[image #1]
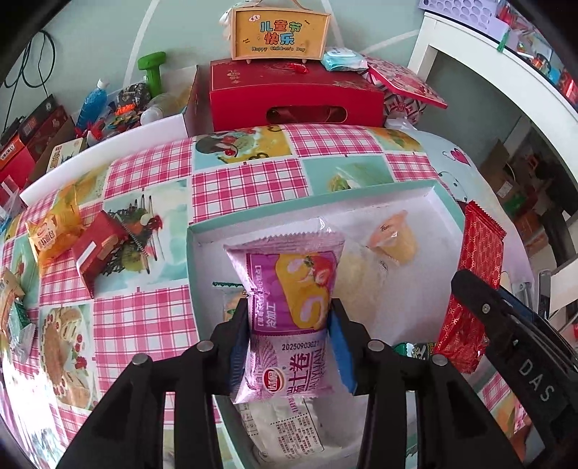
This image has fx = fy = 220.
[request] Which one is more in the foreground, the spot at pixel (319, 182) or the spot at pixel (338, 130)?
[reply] Going with the spot at pixel (319, 182).
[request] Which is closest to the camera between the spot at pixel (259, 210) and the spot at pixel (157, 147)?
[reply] The closer one is the spot at pixel (259, 210).
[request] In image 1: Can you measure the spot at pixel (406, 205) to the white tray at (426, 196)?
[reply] Roughly 4.7 cm.
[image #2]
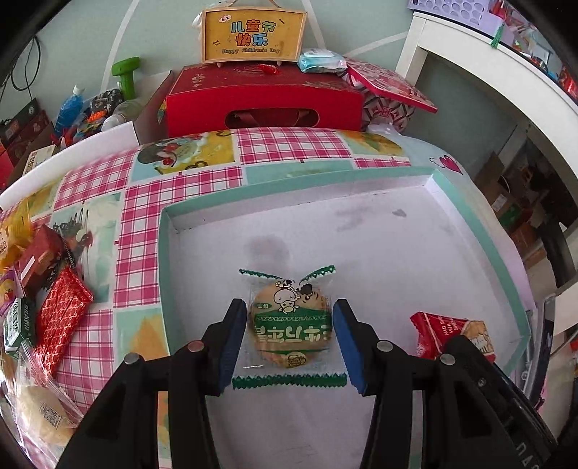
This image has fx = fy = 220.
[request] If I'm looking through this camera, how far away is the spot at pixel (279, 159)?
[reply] Approximately 21.6 cm.
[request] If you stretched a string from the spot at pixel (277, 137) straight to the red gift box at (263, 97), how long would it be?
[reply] About 11.7 cm.
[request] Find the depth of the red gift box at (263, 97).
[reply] Approximately 28.2 cm.
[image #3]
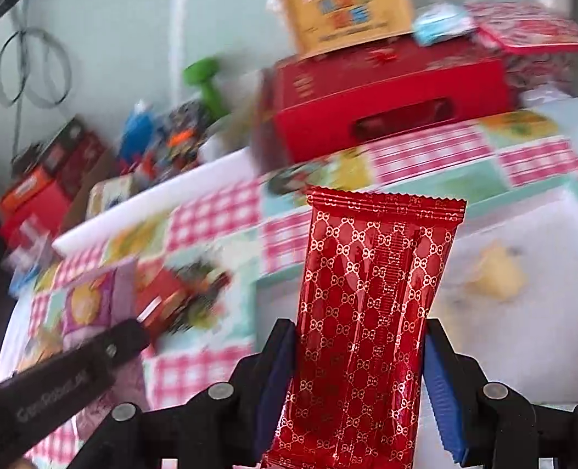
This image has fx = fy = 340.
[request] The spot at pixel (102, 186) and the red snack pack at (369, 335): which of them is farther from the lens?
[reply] My answer is the spot at pixel (102, 186).
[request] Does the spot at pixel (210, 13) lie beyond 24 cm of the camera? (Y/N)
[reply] Y.
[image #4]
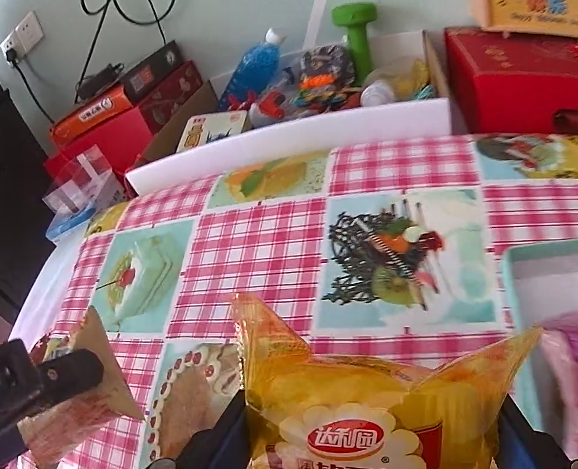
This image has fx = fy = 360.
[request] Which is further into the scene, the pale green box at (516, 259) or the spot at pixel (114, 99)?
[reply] Looks like the spot at pixel (114, 99).
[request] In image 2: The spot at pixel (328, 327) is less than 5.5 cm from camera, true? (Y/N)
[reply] N.
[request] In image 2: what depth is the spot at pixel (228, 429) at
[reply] Looks like 10.1 cm.
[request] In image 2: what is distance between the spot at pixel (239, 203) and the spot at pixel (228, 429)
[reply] Roughly 16.6 cm.
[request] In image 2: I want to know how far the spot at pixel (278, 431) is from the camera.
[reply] I'd say 10.4 cm.
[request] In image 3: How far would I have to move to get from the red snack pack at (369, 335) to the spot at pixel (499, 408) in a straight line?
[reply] roughly 5.1 cm
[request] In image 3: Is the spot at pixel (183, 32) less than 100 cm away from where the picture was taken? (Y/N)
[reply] Y.
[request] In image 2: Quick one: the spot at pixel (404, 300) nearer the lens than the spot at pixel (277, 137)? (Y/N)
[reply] Y.
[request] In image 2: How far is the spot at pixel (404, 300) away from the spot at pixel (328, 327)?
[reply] My estimate is 8.1 cm.
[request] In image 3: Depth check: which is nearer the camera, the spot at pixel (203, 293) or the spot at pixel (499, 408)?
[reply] Should be the spot at pixel (499, 408).
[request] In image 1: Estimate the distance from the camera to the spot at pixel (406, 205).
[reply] Around 23.5 cm.
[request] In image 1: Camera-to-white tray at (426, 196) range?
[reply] Its depth is about 24.7 cm.
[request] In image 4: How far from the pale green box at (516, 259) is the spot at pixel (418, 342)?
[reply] approx 8.1 cm
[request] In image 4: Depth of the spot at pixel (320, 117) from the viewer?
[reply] About 36.6 cm from the camera.
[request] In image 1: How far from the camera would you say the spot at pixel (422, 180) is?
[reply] 22.8 cm from the camera.
